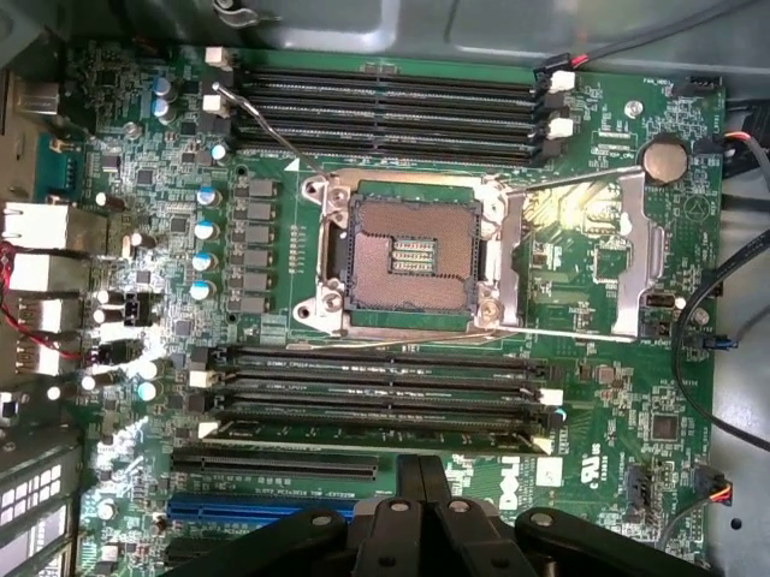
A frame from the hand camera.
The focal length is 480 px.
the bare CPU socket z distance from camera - 21.6 cm
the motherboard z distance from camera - 21.6 cm
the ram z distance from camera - 20.1 cm
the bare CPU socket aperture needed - 5.6 cm
